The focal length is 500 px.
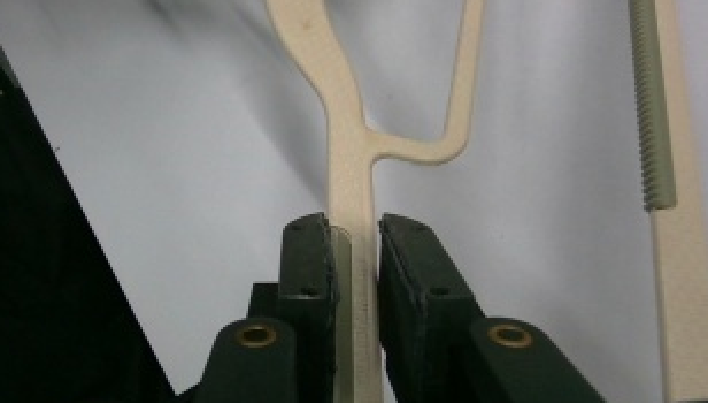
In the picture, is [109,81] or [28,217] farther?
[28,217]

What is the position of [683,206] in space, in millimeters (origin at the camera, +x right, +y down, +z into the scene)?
(63, 1, 102)

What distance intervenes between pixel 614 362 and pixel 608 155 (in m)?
0.066

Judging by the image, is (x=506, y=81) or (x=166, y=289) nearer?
(x=166, y=289)

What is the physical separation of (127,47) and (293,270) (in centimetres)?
15.5

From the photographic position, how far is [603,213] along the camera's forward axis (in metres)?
0.159

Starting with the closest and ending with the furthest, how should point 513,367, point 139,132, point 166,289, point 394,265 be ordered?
point 513,367
point 394,265
point 166,289
point 139,132

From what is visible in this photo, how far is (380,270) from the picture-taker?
92mm

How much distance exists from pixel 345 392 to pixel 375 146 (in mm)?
48

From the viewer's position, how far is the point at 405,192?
0.532 ft

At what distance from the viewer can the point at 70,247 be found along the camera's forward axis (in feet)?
0.803

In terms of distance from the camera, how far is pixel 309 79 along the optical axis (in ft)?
0.363

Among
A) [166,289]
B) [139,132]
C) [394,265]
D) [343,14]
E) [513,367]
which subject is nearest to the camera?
[513,367]

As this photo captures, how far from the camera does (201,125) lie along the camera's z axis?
174mm

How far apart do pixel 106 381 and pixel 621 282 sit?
8.05 inches

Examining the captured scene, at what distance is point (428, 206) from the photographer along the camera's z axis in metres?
0.160

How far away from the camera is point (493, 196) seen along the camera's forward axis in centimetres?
16.2

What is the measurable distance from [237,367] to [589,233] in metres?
0.129

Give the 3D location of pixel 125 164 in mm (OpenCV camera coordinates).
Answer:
(-79, -13, 167)

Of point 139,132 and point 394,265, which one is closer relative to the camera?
point 394,265

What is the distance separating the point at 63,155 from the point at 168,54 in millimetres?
55

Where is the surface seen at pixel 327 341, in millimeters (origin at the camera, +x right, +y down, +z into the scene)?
(-4, 21, 73)

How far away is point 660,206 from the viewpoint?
102 mm
